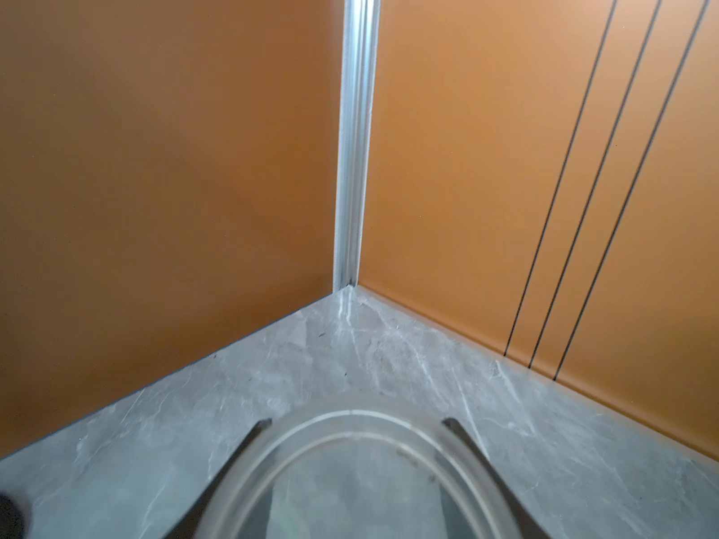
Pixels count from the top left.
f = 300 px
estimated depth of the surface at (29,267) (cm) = 29.3
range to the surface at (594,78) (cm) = 34.9
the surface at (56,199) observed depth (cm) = 29.3
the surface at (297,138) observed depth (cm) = 48.3
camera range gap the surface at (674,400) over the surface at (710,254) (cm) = 5.4
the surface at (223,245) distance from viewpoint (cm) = 44.1
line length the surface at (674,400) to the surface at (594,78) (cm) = 38.1
